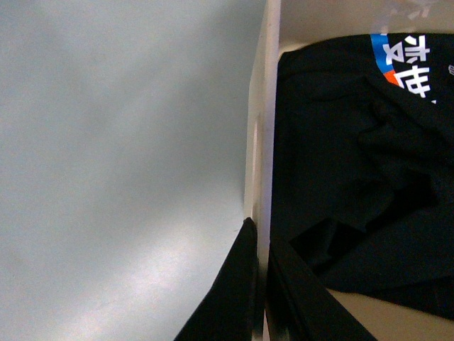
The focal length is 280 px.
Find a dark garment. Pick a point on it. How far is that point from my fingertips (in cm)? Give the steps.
Where the fingertips would meet: at (255, 226), depth ≈ 10.2 cm
Dark garment: at (363, 177), depth ≈ 26.3 cm
Ahead = object depth − fingertip depth = 26.3 − 10.2 = 16.1 cm
Right of the fingertips ≈ 11.7 cm
Down from the fingertips ≈ -1.6 cm
Distance = √(ahead² + right² + down²) = √(16.1² + 11.7² + (-1.6)²) = 20.0 cm
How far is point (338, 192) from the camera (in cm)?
26.3
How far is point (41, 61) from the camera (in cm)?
32.0
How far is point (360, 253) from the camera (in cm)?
25.9
